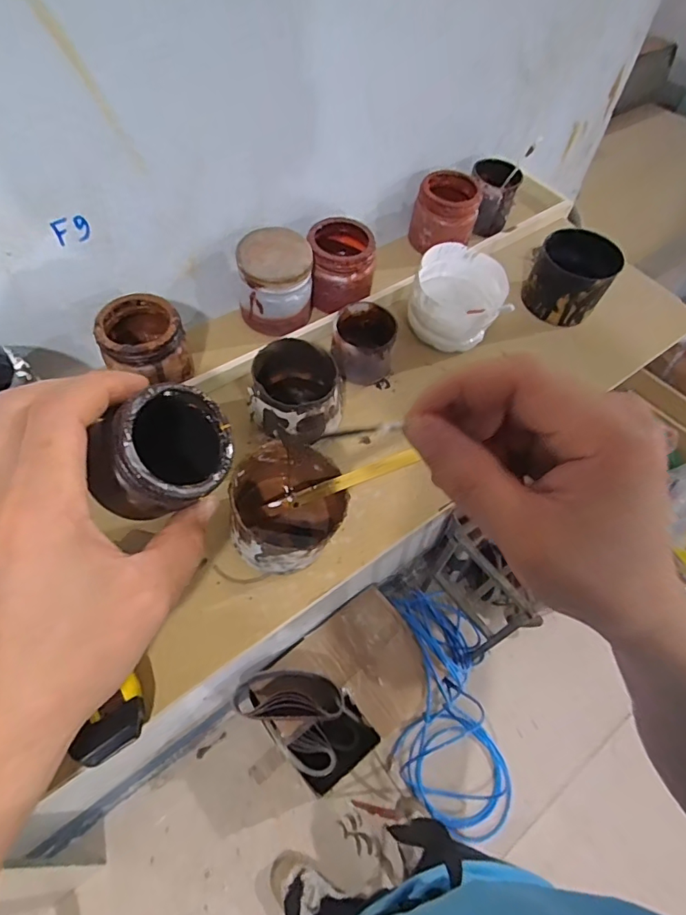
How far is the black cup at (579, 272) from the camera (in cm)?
42.6
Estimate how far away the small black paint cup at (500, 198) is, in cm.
47.3
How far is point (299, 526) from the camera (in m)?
0.287
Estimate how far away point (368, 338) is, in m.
0.359
